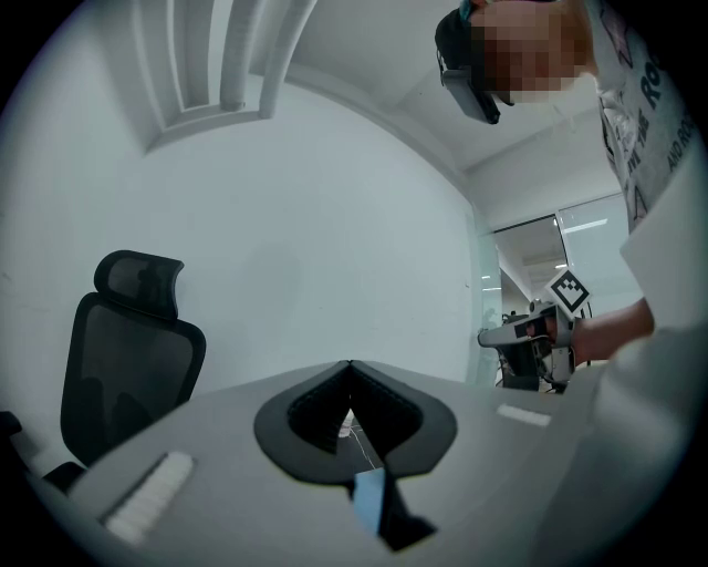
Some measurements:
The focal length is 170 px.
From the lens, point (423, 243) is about 1.07 metres away.
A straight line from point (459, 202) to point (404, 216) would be 1.07 metres long.
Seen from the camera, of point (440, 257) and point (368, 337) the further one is point (440, 257).
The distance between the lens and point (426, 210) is 1.14 metres.
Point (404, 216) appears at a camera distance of 1.01 metres.
